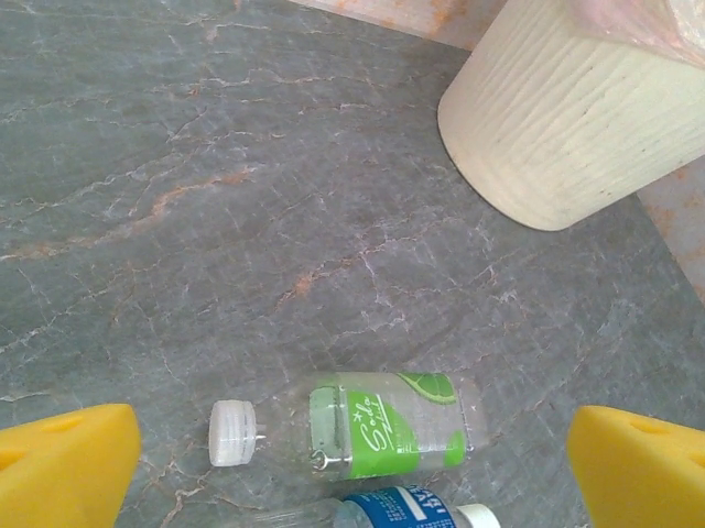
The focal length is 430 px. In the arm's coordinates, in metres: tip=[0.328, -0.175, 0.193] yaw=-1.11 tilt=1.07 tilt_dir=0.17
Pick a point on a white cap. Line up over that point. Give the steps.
White cap: pixel (234, 424)
Going straight down, the gripper lands at: (202, 485)
Offset right in the picture ≈ 0.004 m
Offset up in the picture ≈ 0.025 m
Picture right, in the arm's axes = (cos(yaw), sin(yaw)) = (cos(-1.11), sin(-1.11)) = (0.445, -0.896)
Picture up, in the arm's axes = (-sin(yaw), cos(yaw)) = (0.896, 0.445)
Move = offset right · picture right + offset up · picture up = 0.004 · (0.445, -0.896) + 0.025 · (0.896, 0.445) = (0.024, 0.008) m
Target = tip + move = (0.328, -0.175) + (0.024, 0.008) = (0.352, -0.167) m
Length of the move = √(0.024² + 0.008²) = 0.025 m
Lined up already (within 0.02 m)? 0.025 ≥ 0.02, so no
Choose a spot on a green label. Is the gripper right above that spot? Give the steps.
Green label: pixel (382, 440)
Going straight down, the gripper lands at: (202, 485)
Offset right in the picture ≈ 0.079 m
Offset up in the picture ≈ 0.021 m
Picture right, in the arm's axes = (cos(yaw), sin(yaw)) = (cos(-1.11), sin(-1.11)) = (0.445, -0.896)
Picture up, in the arm's axes = (-sin(yaw), cos(yaw)) = (0.896, 0.445)
Move = offset right · picture right + offset up · picture up = 0.079 · (0.445, -0.896) + 0.021 · (0.896, 0.445) = (0.054, -0.061) m
Target = tip + move = (0.328, -0.175) + (0.054, -0.061) = (0.382, -0.236) m
Length of the move = √(0.054² + (-0.061)²) = 0.081 m
Lined up (within 0.02 m)? 0.081 ≥ 0.02, so no
